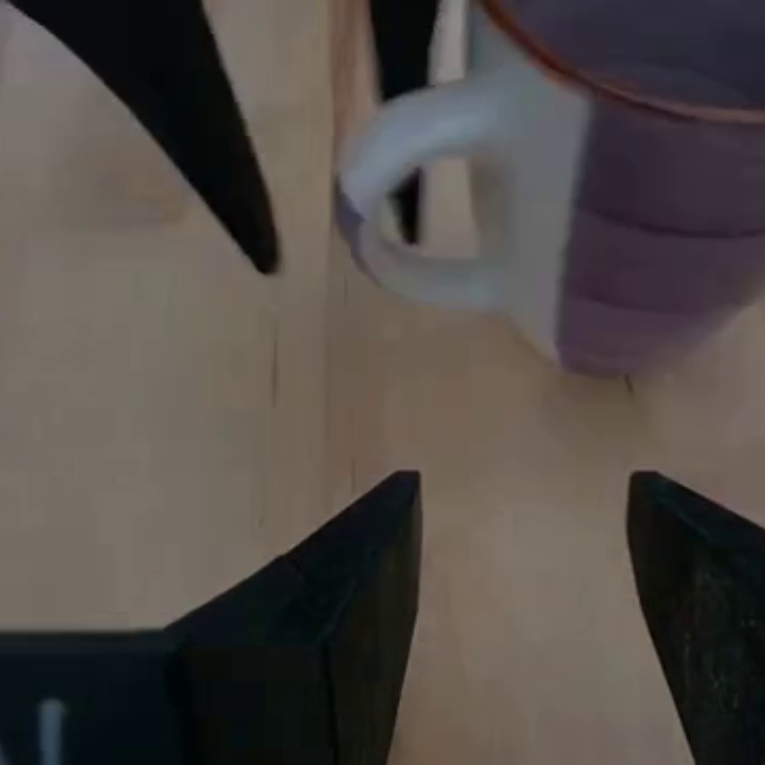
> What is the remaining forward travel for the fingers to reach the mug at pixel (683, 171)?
2.1 centimeters or so.
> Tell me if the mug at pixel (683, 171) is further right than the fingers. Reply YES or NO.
YES
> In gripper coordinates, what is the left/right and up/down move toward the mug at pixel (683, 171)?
Go 2.4 centimeters to the right and 5.1 centimeters up.
